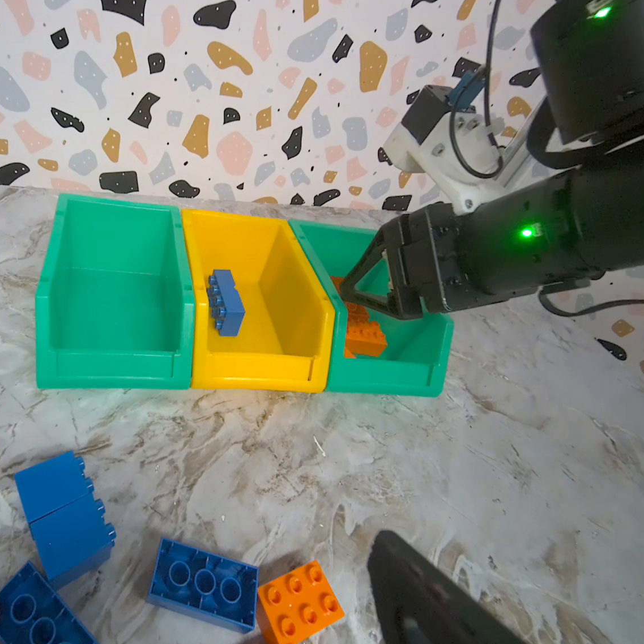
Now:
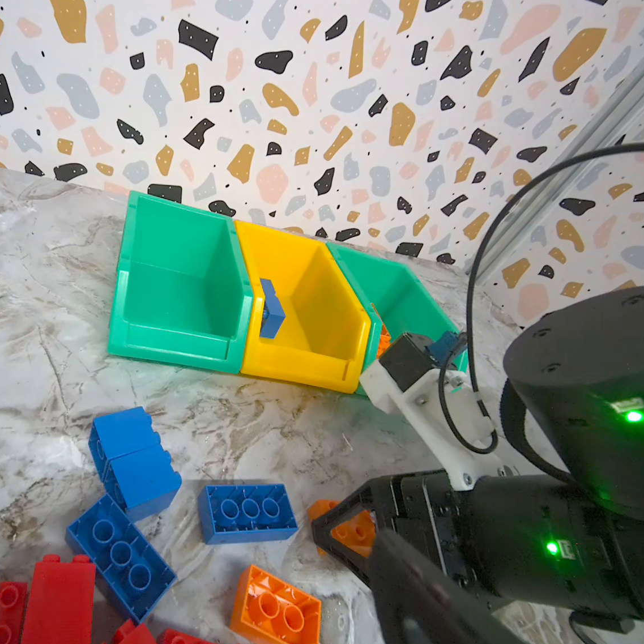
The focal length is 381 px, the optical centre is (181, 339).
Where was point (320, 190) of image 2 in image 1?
[290, 153]
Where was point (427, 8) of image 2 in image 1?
out of view
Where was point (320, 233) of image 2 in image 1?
[296, 199]
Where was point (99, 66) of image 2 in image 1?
[19, 51]
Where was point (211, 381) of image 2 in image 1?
[164, 397]
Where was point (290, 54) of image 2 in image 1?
[232, 4]
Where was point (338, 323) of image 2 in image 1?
[302, 313]
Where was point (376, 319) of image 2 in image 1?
[341, 307]
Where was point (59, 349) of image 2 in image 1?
out of view
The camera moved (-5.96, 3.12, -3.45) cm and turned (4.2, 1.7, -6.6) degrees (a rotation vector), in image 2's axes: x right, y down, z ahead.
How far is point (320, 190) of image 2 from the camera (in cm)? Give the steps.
Same point in image 1: (290, 153)
Lens distortion: small, but non-square pixels can throw off triangulation
Estimated depth: about 65.2 cm
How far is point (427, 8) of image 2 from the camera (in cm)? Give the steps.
Same point in image 1: out of view, so can't triangulate
Estimated depth: about 50.3 cm
